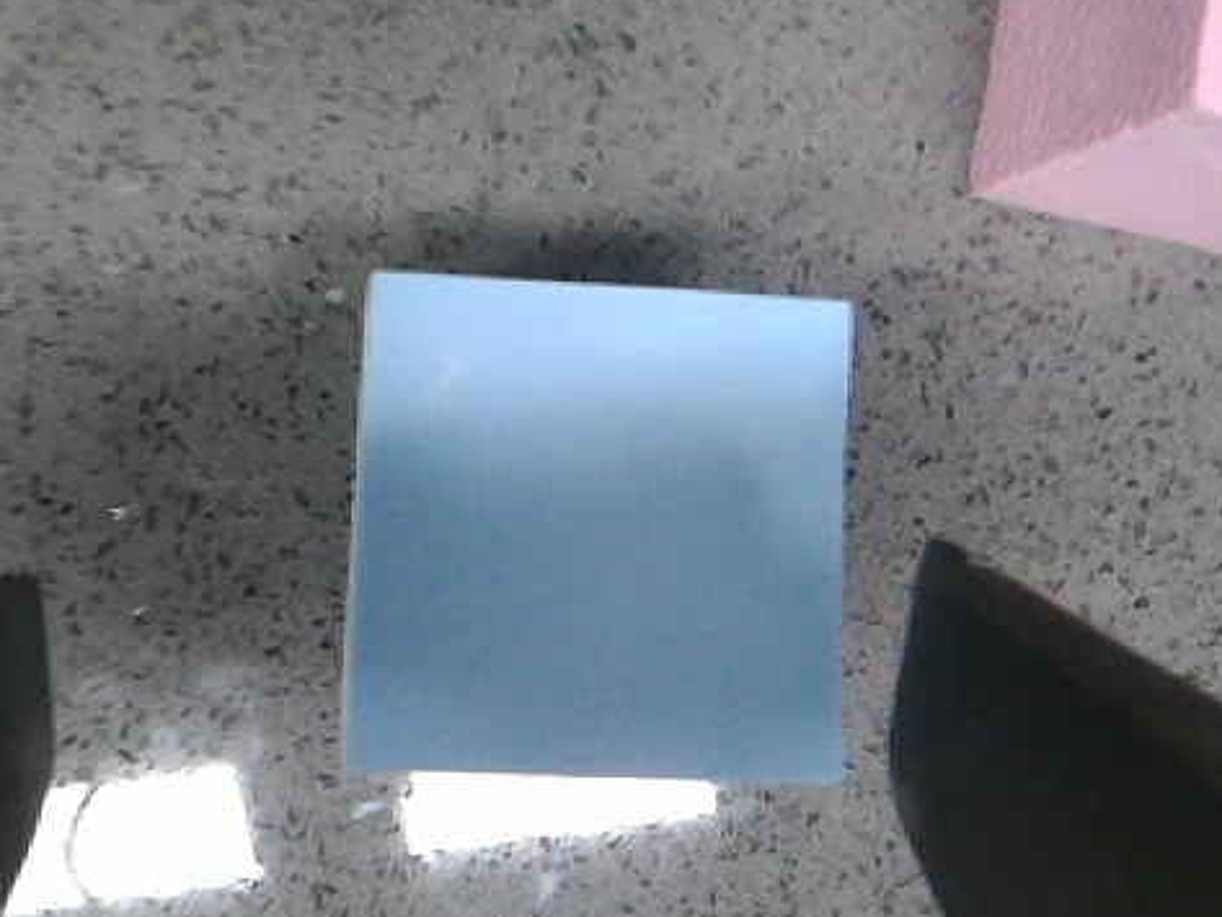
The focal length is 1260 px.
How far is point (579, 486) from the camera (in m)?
0.154
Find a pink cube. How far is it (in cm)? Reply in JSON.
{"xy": [1158, 19], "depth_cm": 17.8}
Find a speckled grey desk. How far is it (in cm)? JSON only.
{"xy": [32, 187], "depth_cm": 21.0}
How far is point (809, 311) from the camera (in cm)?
15.9
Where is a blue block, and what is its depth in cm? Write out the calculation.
Pixel: (598, 530)
Endpoints: (353, 521), (844, 536)
Size in pixels = sqrt((844 - 353)^2 + (536 - 521)^2) = 491 px
Actual size: about 6.0 cm
Distance = focal length * actual size / size in pixels = 1260 * 6.0 / 491 = 15.4 cm
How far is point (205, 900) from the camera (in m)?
0.203
